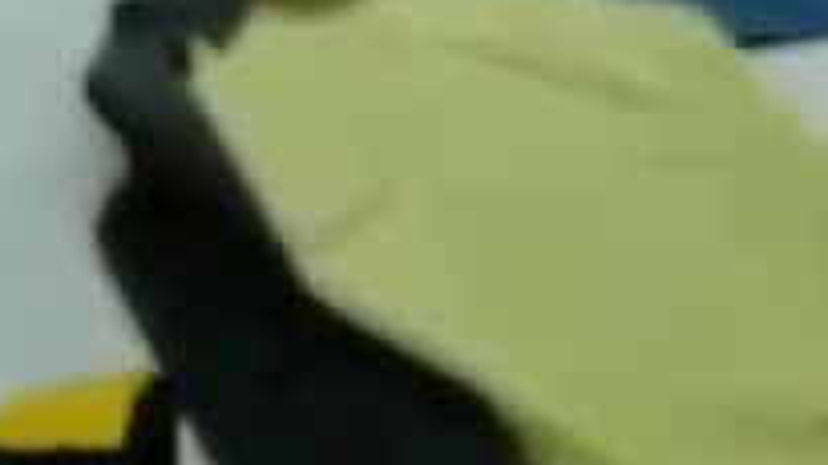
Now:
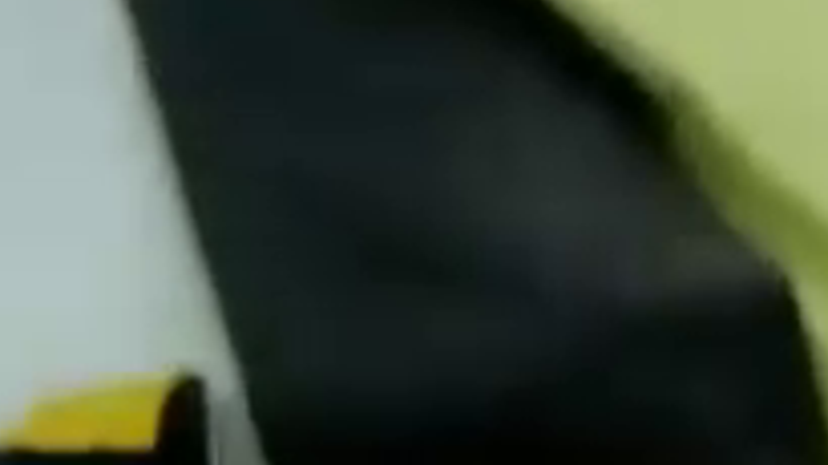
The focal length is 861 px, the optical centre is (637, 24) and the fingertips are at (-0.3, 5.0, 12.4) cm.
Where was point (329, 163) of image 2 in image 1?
[295, 461]
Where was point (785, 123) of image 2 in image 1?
[571, 391]
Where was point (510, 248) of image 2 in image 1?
out of view
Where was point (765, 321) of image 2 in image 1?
out of view
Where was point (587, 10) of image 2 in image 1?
[426, 355]
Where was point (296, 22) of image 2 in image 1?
[261, 388]
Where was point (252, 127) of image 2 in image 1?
[251, 447]
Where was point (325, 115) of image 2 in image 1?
[288, 437]
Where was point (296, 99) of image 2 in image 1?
[271, 430]
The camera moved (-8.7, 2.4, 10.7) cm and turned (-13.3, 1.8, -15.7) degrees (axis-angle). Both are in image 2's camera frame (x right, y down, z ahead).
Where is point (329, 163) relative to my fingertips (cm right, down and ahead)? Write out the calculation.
In image 1: (295, 461)
Lens distortion: too large to triangulate
Estimated depth ≈ 13.6 cm
Right of the camera ≈ -5.2 cm
Down from the camera ≈ 2.3 cm
From the fingertips = (right, down, depth) - fingertips = (-5.2, 2.3, 13.6) - (-0.3, 5.0, 12.4) = (-4.9, -2.7, 1.2) cm
Would closing now pinch that exact spot? no
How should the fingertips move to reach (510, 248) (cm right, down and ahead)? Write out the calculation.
In image 1: out of view, so can't triangulate
Estimated depth ≈ 13.3 cm
Right of the camera = (x - centre x) × depth / focal length = (510 - 637) × 13.3 / 861 = -2.0 cm
Down from the camera = (y - centre y) × depth / focal length = (248 - 24) × 13.3 / 861 = 3.5 cm
From the fingertips = (right, down, depth) - fingertips = (-2.0, 3.5, 13.3) - (-0.3, 5.0, 12.4) = (-1.7, -1.5, 0.9) cm
Would closing now pinch that exact spot? maybe
